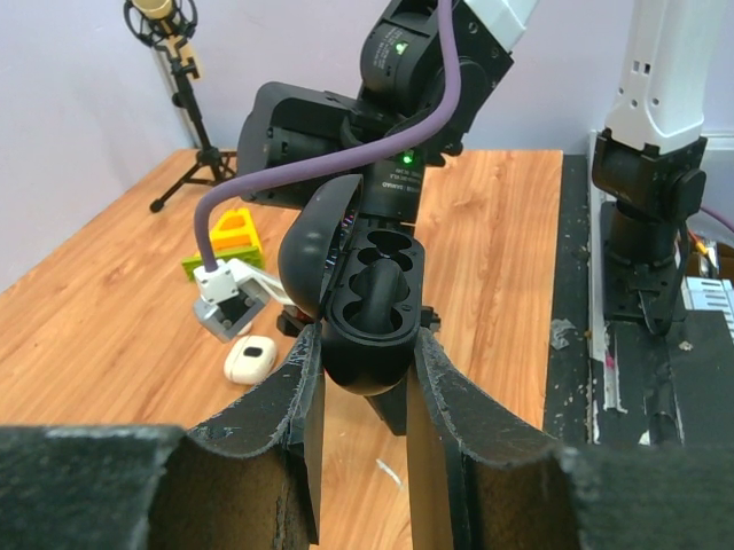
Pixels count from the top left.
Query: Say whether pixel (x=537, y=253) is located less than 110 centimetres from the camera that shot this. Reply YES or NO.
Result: YES
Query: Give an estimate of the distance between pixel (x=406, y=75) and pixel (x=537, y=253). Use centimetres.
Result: 35.2 centimetres
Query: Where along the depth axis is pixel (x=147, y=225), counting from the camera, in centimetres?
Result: 75.6 centimetres
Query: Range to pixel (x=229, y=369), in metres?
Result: 0.475 metres
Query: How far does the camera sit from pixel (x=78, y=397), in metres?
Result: 0.505 metres
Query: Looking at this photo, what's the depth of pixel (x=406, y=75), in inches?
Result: 10.8 inches
